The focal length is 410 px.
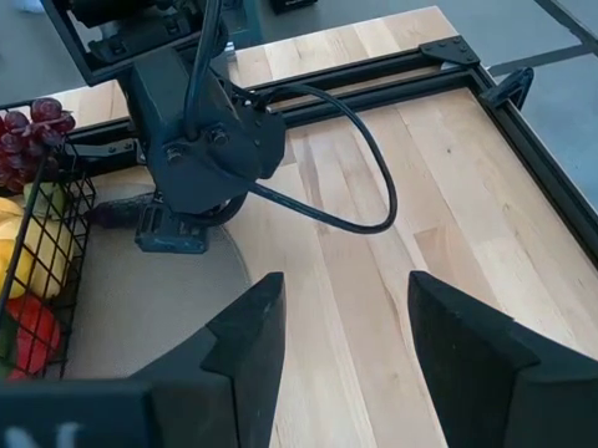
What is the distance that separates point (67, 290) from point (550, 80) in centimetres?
194.2

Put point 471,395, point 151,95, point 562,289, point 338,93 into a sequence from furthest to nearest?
point 338,93, point 562,289, point 151,95, point 471,395

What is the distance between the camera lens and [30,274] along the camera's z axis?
1.088 ft

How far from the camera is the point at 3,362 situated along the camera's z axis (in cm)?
28.6

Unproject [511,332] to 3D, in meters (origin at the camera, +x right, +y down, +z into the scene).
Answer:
(0.037, 0.019, 0.069)

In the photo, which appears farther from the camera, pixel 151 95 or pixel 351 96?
pixel 351 96

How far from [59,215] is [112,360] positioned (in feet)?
0.503

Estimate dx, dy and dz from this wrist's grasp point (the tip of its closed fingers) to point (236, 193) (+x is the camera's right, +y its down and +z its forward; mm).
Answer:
(-52, -37, 143)

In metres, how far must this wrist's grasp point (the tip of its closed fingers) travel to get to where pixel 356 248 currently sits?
0.306

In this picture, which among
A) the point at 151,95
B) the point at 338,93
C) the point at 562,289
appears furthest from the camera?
the point at 338,93

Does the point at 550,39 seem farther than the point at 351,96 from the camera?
Yes

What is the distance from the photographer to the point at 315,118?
512mm

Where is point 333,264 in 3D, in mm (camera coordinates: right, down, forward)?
(35, 40, 404)

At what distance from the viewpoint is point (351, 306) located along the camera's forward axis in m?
0.378

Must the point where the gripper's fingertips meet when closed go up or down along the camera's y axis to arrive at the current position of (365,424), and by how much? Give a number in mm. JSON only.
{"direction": "down", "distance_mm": 144}

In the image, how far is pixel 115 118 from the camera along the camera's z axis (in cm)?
53.7

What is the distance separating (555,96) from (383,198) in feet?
5.264

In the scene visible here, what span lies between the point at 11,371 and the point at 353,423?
260 millimetres

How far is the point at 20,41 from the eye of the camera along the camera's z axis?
2307 mm

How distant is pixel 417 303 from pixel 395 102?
0.464 metres

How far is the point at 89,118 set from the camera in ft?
1.862

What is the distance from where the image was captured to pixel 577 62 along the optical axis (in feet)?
5.615

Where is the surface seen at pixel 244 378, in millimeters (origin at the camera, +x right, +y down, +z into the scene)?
(-8, 23, 61)

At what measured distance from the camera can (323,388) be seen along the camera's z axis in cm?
34.2

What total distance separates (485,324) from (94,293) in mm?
429

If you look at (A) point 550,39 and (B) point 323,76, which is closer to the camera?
(B) point 323,76

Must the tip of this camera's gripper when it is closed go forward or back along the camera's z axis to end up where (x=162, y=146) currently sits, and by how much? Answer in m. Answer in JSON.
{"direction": "forward", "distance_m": 0.108}
